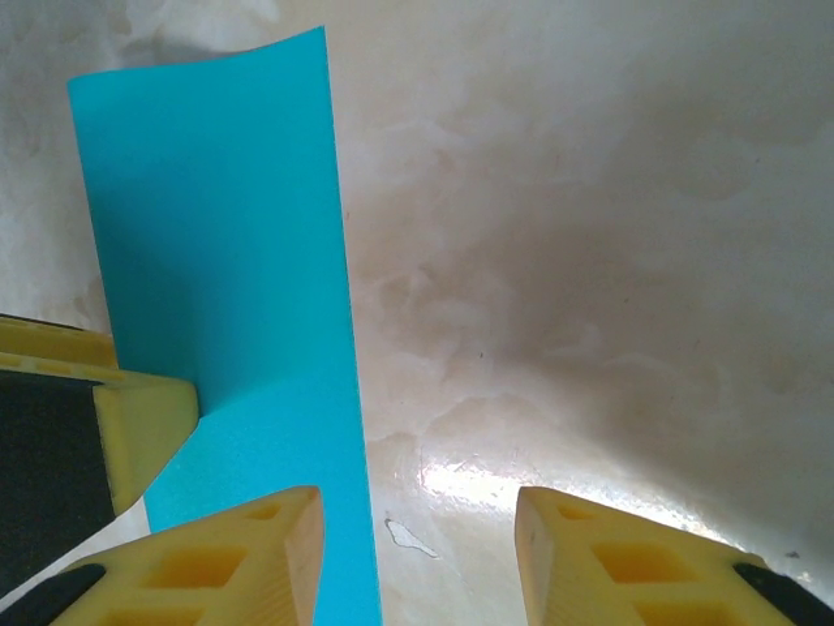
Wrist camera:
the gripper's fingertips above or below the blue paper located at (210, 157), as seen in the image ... below
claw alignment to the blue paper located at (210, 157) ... left 6.1 centimetres, up 5.0 centimetres
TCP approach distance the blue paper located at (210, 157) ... 8.7 centimetres
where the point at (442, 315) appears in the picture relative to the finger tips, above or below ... above
